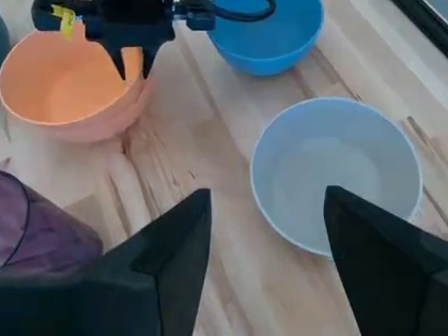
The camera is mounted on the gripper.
**Question:** Need the left-right offset of the orange bowl near <65, 93> wrt the fingertips.
[a] right 0.249 m [b] left 0.249 m
**Answer:** [b]

